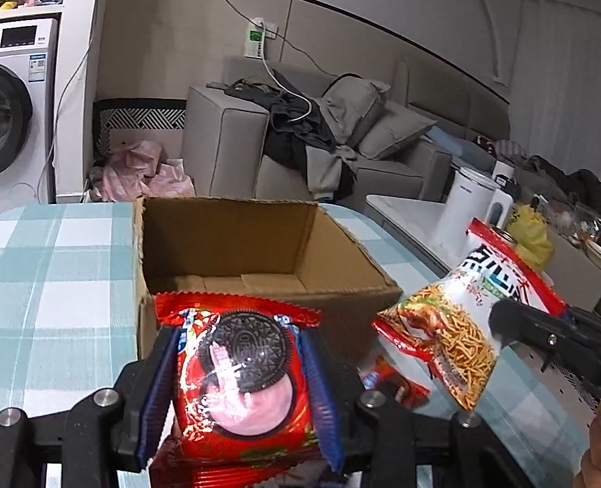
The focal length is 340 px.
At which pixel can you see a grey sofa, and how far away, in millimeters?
(390, 177), 1817 millimeters

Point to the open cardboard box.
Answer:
[249, 255]

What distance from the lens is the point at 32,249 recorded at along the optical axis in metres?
0.355

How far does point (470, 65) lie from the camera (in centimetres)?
268.6

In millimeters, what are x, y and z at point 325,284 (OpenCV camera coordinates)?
(28, 45, 377)

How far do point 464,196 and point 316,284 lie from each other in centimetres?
71.7

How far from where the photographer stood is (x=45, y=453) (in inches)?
2.00

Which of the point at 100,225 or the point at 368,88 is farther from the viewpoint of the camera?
the point at 368,88

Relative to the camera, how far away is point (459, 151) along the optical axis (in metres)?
2.265

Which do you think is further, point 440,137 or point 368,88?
point 440,137

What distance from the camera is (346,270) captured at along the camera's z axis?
0.342 meters

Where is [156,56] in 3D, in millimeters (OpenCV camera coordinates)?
(-819, -1146, 1649)

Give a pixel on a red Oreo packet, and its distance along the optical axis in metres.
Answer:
(244,391), 0.096 metres

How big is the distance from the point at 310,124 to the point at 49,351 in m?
1.408

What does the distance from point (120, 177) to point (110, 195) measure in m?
0.251

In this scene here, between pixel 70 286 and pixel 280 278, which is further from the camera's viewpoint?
pixel 280 278

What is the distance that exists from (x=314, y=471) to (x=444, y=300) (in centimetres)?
13.0

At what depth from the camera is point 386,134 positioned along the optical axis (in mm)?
1880

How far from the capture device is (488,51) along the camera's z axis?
269.9cm

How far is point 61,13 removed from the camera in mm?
874
